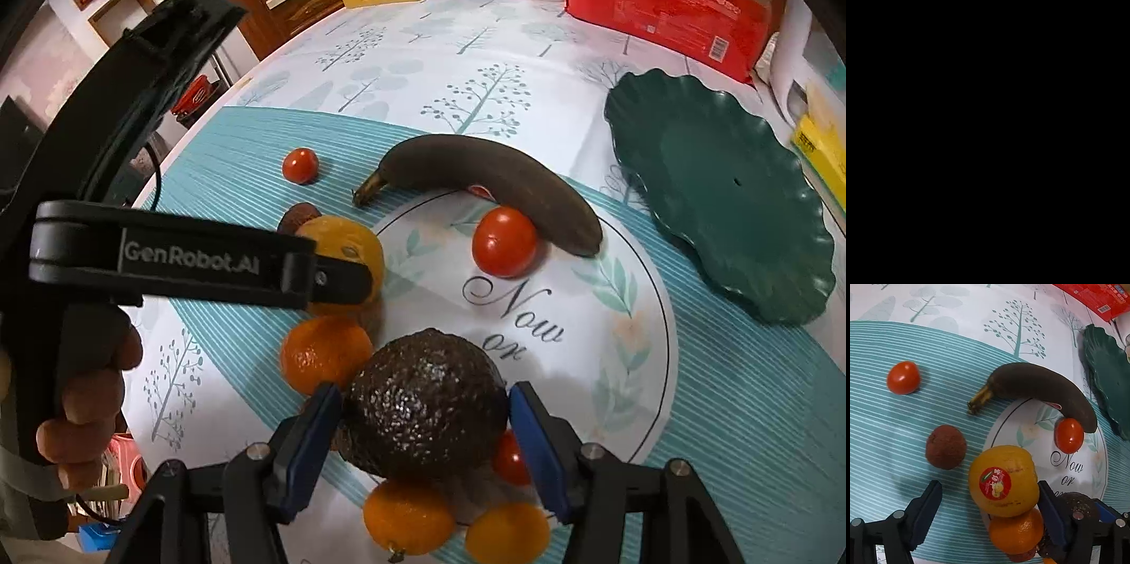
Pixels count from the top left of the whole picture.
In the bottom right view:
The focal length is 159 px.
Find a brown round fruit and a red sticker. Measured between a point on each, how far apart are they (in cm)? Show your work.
Brown round fruit: at (946, 446), depth ≈ 10.2 cm
Red sticker: at (1003, 480), depth ≈ 8.7 cm
Difference across the image ≈ 4.0 cm
Depth difference = 10.2 - 8.7 = 1.5 cm
Distance = √(difference across the image² + depth difference²) = √(4.0² + 1.5²) = 4.3 cm
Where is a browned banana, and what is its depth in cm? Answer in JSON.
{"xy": [1039, 383], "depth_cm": 13.0}
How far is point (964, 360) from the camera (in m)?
0.140
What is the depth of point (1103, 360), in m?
0.207
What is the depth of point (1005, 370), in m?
0.124
